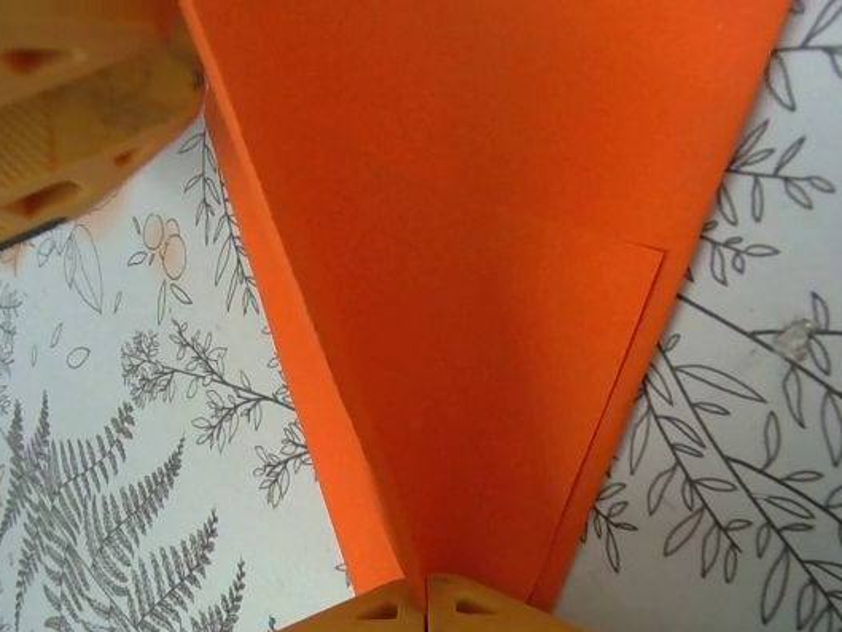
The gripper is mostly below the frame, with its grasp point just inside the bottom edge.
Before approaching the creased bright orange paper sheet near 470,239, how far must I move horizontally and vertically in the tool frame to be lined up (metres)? You'd move 0.006 metres right and 0.052 metres up.
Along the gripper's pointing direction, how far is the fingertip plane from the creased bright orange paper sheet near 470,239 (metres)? Something like 0.014 metres.
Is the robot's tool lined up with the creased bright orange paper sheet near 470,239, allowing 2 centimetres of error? no
